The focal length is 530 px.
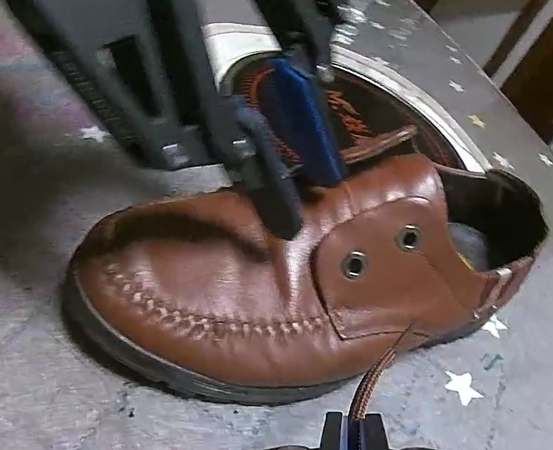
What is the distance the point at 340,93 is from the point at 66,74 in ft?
1.199

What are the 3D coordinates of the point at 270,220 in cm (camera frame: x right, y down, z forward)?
(-0.2, -0.2, 19.8)

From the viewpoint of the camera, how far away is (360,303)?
22.1 centimetres

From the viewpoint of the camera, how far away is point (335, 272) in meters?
0.217

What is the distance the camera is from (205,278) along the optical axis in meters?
0.207

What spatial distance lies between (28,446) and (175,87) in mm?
135

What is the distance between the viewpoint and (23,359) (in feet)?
0.636

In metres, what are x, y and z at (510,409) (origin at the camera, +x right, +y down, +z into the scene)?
(0.134, 0.105, 0.275)

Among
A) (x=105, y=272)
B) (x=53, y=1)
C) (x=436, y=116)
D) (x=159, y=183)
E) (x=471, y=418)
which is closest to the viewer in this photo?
(x=53, y=1)

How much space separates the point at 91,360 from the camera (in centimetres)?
20.6

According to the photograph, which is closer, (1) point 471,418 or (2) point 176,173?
(1) point 471,418

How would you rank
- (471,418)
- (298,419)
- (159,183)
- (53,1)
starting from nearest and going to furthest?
(53,1)
(298,419)
(471,418)
(159,183)

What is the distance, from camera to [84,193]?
0.887 ft

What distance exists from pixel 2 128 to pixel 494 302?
0.293 meters

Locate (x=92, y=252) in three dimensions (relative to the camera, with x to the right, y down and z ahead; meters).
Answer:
(-0.071, 0.009, 0.199)

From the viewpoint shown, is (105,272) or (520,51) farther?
(520,51)

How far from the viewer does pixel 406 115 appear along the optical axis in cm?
49.9

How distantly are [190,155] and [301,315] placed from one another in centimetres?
9.0

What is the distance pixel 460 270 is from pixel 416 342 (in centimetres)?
4.0

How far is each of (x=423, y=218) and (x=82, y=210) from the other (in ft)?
0.545

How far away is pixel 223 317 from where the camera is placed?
0.204 m

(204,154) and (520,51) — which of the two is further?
(520,51)

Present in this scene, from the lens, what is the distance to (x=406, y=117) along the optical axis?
49.5 centimetres
